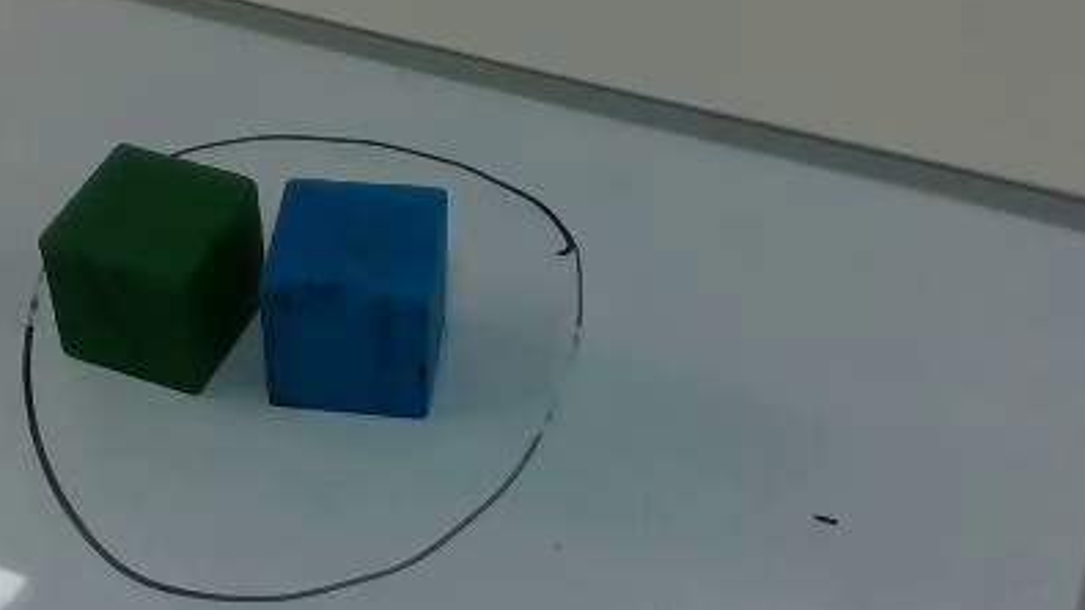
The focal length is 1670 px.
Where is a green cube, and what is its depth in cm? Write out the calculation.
Position in the image: (155, 248)
Edges: (120, 370), (180, 161)
Apparent span = √((180 − 120)² + (370 − 161)²) = 217 px
True span ≈ 6.6 cm
Depth = focal length × true span / apparent span = 1670 × 6.6 / 217 = 50.8 cm
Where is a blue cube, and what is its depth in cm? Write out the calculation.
Position in the image: (355, 259)
Edges: (345, 410), (360, 185)
Apparent span = √((360 − 345)² + (410 − 185)²) = 225 px
True span ≈ 6.7 cm
Depth = focal length × true span / apparent span = 1670 × 6.7 / 225 = 49.7 cm
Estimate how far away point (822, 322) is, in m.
0.53
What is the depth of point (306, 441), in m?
0.51
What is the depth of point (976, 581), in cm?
46.2
